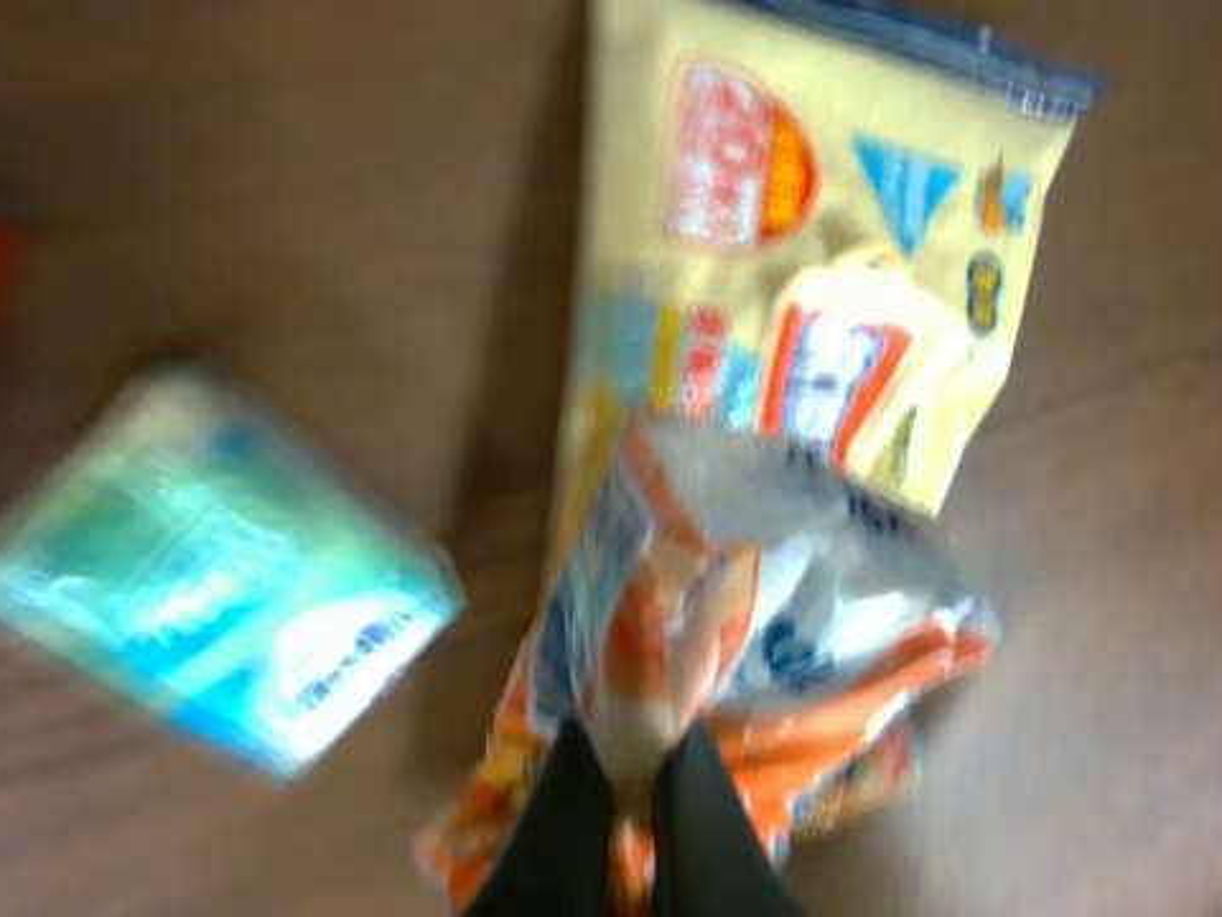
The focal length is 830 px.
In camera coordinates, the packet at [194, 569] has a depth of 15.8 cm.
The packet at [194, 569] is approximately 7.6 cm in width.
